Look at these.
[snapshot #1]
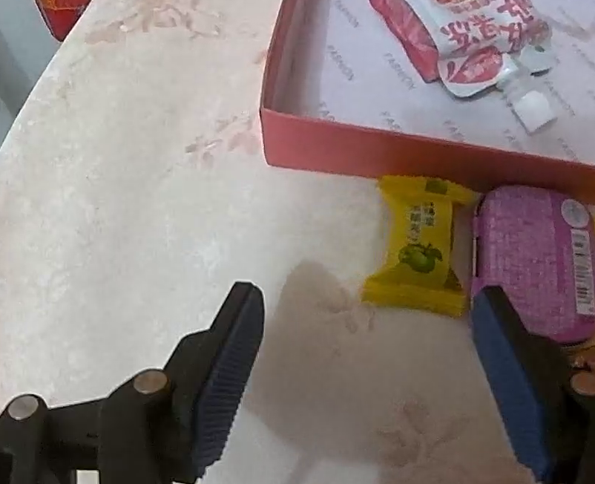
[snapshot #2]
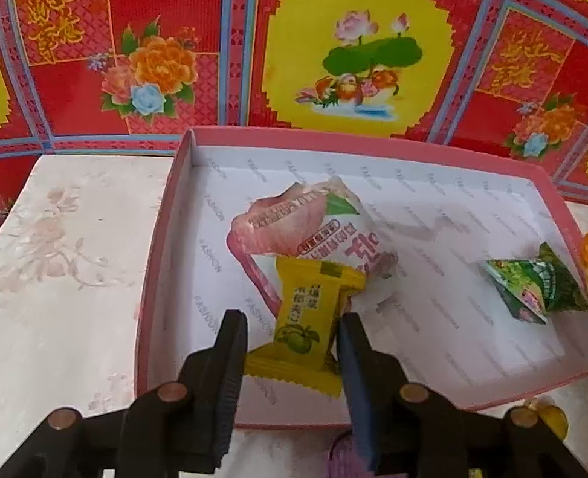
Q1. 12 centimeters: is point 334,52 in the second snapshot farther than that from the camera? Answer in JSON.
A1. {"estimate": true}

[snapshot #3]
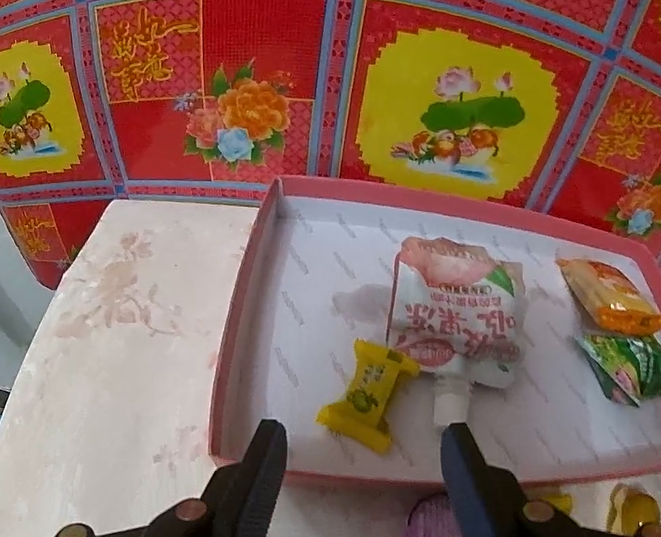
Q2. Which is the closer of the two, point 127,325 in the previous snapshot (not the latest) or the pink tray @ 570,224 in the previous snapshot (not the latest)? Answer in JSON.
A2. {"estimate": "point 127,325 in the previous snapshot (not the latest)"}

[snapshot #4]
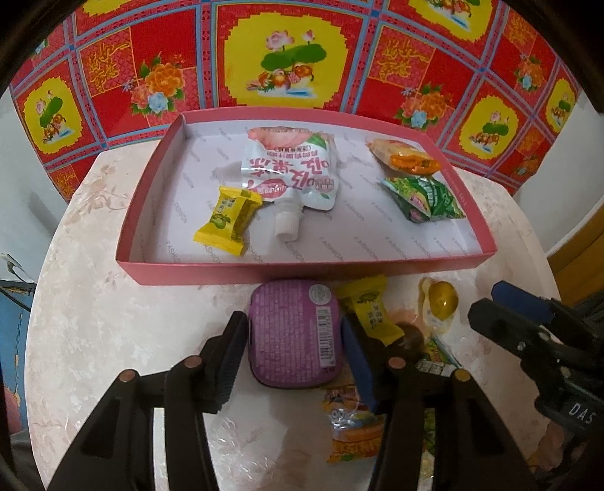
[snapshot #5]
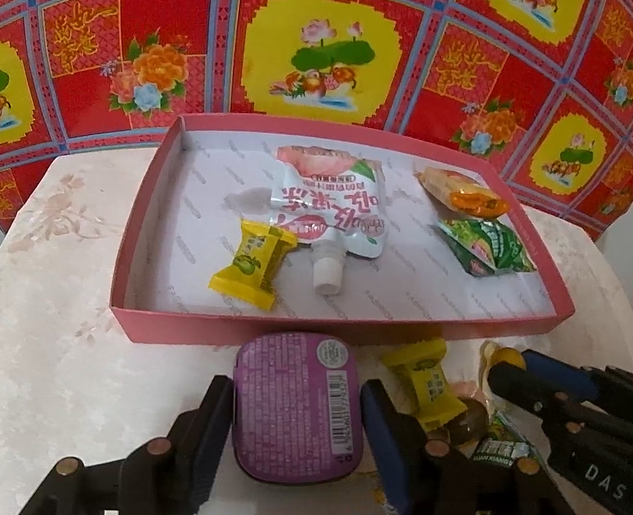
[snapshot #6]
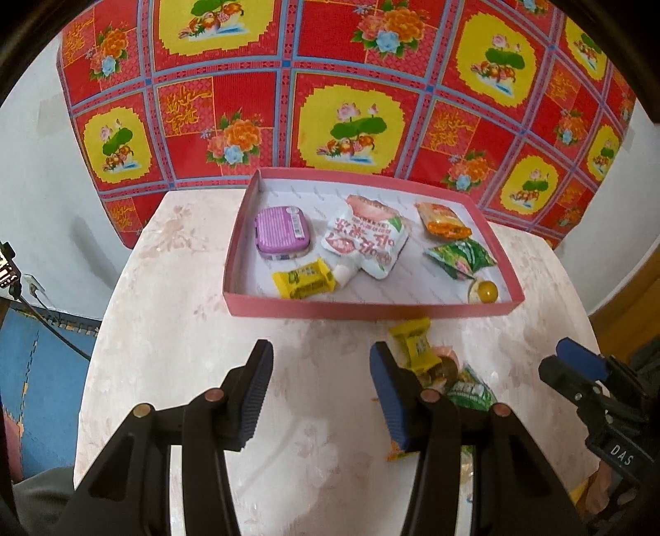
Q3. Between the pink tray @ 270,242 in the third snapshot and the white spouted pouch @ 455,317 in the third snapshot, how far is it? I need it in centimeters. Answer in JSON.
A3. {"estimate_cm": 11.6}

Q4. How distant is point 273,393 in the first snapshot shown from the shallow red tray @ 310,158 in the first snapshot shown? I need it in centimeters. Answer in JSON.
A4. {"estimate_cm": 8.2}

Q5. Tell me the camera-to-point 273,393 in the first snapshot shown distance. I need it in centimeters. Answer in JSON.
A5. {"estimate_cm": 13.8}

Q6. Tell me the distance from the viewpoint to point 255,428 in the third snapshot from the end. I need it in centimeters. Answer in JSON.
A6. {"estimate_cm": 9.7}

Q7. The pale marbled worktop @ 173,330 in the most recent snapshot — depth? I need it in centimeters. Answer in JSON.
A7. {"estimate_cm": 17.3}

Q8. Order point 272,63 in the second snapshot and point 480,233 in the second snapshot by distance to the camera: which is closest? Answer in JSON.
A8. {"estimate": "point 272,63 in the second snapshot"}

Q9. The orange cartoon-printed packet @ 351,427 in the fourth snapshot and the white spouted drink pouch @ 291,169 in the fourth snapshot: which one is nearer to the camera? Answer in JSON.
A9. {"estimate": "orange cartoon-printed packet"}

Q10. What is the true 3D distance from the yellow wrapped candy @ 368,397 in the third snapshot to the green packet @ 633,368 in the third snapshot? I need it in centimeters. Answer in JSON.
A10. {"estimate_cm": 15.4}

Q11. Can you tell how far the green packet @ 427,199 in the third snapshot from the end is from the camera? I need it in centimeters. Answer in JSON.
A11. {"estimate_cm": 16.4}

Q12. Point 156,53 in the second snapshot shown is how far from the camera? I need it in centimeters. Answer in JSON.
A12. {"estimate_cm": 18.6}

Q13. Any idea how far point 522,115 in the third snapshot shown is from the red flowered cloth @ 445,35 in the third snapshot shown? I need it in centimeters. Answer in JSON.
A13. {"estimate_cm": 6.7}

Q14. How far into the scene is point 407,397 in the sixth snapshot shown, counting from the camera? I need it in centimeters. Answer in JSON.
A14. {"estimate_cm": 7.6}

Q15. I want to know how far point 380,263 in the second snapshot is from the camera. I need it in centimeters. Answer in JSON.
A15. {"estimate_cm": 18.3}

